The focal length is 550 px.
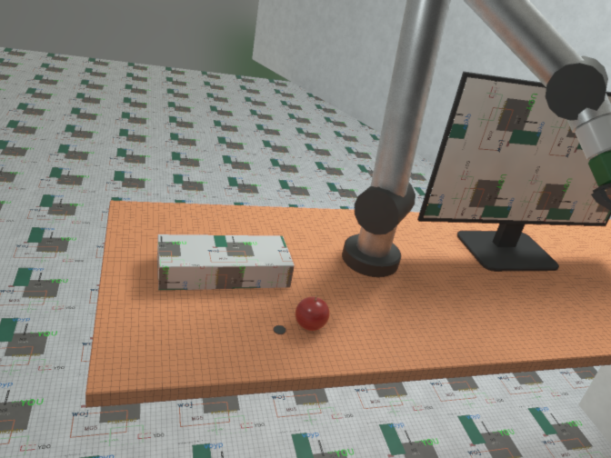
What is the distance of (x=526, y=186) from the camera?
1.230m

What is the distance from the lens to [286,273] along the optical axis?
1040mm

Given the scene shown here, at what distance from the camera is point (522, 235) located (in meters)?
1.401

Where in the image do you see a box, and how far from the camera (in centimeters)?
[223, 262], 100.6 centimeters

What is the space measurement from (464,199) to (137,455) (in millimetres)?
1243

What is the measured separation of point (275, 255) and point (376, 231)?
208 millimetres

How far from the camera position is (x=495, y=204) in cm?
123.5

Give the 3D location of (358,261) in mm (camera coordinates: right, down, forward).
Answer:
(110, 67, 1127)

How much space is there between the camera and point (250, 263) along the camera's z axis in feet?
3.330

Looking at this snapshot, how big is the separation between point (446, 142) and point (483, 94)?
117 mm

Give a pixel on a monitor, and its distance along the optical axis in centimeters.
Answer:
(521, 168), 119.8 centimeters

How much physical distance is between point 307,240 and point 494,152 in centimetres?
45.0

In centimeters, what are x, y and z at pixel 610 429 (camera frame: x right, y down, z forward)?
(116.2, 76.5, 200.9)

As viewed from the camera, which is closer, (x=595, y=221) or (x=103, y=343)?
(x=103, y=343)

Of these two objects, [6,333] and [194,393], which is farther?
[6,333]

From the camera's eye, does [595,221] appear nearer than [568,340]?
No

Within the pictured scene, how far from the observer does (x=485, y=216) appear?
1249 mm

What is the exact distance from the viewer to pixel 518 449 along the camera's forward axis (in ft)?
6.316

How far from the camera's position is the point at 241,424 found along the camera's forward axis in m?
1.843
